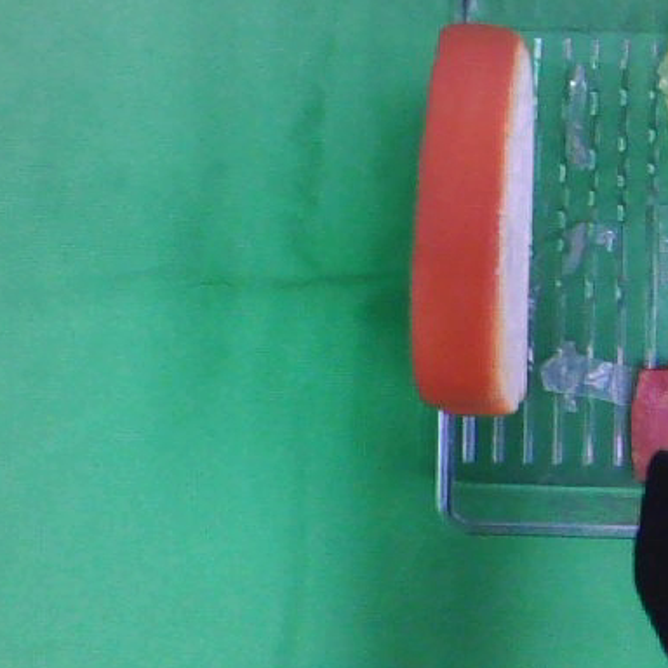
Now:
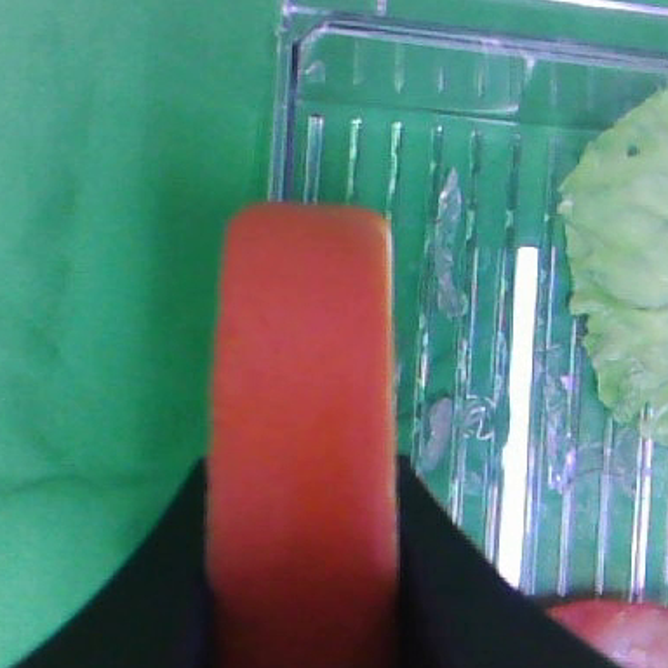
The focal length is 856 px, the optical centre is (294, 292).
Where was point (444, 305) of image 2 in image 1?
[577, 159]
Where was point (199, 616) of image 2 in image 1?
on the gripper
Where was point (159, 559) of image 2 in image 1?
on the gripper
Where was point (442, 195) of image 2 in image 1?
[573, 84]
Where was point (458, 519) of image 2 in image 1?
[595, 311]
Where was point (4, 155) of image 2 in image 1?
[280, 80]
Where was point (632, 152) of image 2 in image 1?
out of view
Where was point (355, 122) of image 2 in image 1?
hidden
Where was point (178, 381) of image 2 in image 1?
[393, 219]
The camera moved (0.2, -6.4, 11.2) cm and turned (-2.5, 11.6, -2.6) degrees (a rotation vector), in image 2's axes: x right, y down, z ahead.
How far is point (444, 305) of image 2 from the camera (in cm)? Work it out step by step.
In image 1: (577, 159)
Lens distortion: small
Without the rotation = (577, 159) rotated by (2.5, -11.6, 2.6) degrees = (402, 136)
Parallax in y = 136 − 305 = -169 px
Pixels from centre = 136 − 292 = -156 px
Depth = (focal length × move down − pixels from centre × move ahead) / parallax = (856 × (-6.4) − (-156) × 11.2) / (-169) = (-5478.4 − (-1747.2)) / (-169) = -3731.2 / (-169) = 22.1 cm
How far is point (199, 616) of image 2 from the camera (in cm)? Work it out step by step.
In image 1: it moves with the camera, so can't triangulate
Depth ≈ 8.0 cm
